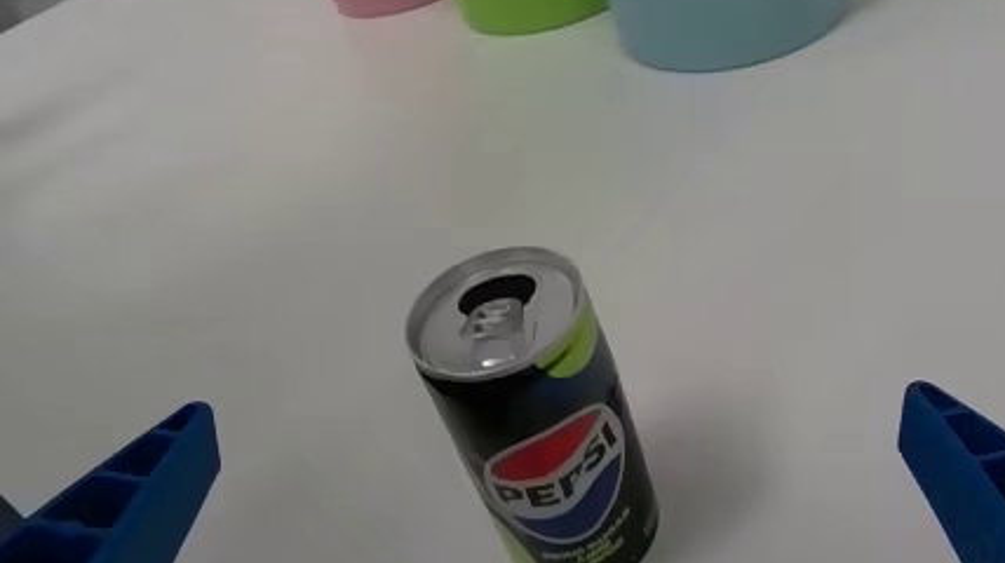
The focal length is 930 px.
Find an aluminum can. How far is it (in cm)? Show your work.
Position in the image: (538, 428)
Endpoints: (459, 455), (623, 389)
Size in the image = √((623 − 459)² + (455 − 389)²) = 177 px
Physical size ≈ 5.1 cm
Depth = focal length × physical size ÷ size in the image = 930 × 5.1 ÷ 177 = 26.8 cm
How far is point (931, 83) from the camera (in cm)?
47.5
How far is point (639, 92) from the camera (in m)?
0.55
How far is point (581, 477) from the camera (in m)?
0.26
